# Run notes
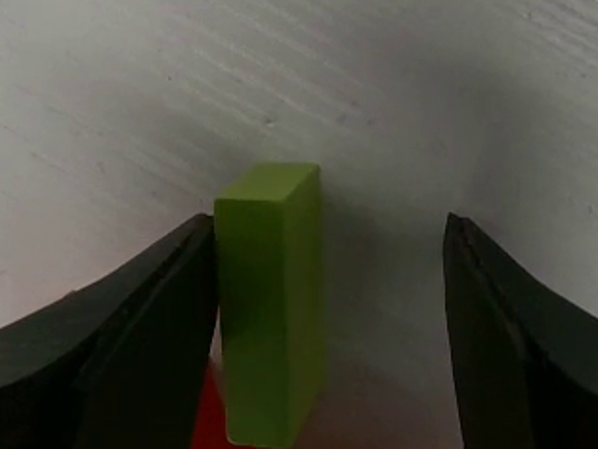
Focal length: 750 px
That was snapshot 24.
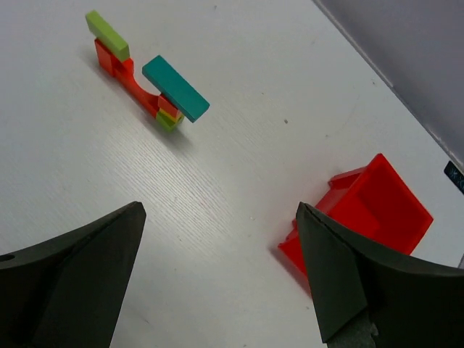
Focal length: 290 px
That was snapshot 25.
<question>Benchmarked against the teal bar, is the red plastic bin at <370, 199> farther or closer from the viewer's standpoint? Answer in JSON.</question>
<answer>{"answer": "farther"}</answer>
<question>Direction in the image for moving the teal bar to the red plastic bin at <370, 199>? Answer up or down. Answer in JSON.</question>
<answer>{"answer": "down"}</answer>
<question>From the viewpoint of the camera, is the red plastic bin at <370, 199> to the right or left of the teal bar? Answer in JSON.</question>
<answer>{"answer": "right"}</answer>
